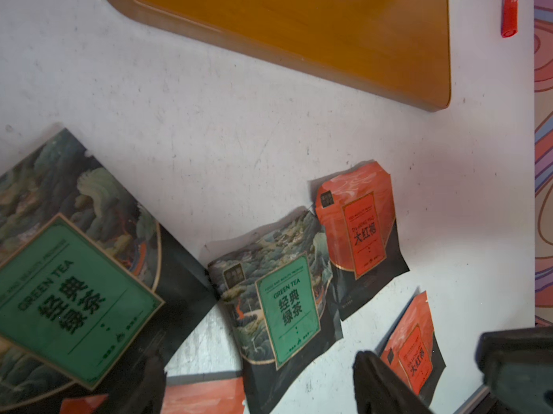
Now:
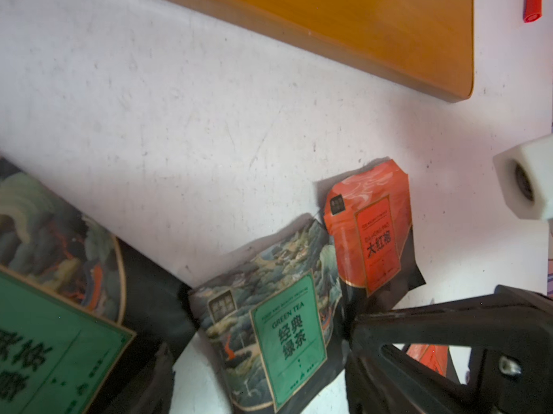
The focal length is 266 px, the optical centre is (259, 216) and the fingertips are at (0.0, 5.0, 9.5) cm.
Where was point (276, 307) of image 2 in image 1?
[276, 281]
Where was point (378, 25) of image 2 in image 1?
[362, 49]
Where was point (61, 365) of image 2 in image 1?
[108, 314]
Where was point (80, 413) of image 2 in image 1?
[117, 356]
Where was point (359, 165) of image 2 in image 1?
[347, 166]
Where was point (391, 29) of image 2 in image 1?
[373, 52]
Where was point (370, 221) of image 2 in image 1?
[356, 214]
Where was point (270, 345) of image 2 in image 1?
[272, 312]
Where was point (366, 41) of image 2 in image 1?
[351, 63]
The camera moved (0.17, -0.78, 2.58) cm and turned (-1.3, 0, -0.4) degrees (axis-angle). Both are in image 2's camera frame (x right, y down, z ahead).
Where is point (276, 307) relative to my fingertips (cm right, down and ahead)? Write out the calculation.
Same point in image 1: (276, 281)
Lens distortion: small
Corrected for the turn = (276, 281) rotated by (1.3, 0, 0.4) degrees = (275, 275)
Disparity in y = 275 - 307 = -32 px
Pixels from centre = 275 - 216 = 59 px
Depth = (focal length × move down - pixels from centre × move ahead) / disparity = (266 × (-0.78) - 59 × 2.58) / (-32) = (-207.48 - 152.22) / (-32) = -359.7 / (-32) = 11.2 cm
Right of the camera ≈ 0.7 cm
Down from the camera ≈ 3.6 cm
From the fingertips = (right, down, depth) - fingertips = (0.7, 3.6, 11.2) - (0.0, 5.0, 9.5) = (0.7, -1.4, 1.7) cm
Would the fingertips close on that exact spot? no
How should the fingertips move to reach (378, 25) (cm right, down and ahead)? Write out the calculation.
Same point in image 1: (362, 49)
Lens distortion: small, but non-square pixels can throw off triangulation
Estimated depth ≈ 14.7 cm
Right of the camera ≈ 6.6 cm
Down from the camera ≈ -10.0 cm
From the fingertips = (right, down, depth) - fingertips = (6.6, -10.0, 14.7) - (0.0, 5.0, 9.5) = (6.6, -15.0, 5.2) cm
Would the fingertips close on that exact spot? no
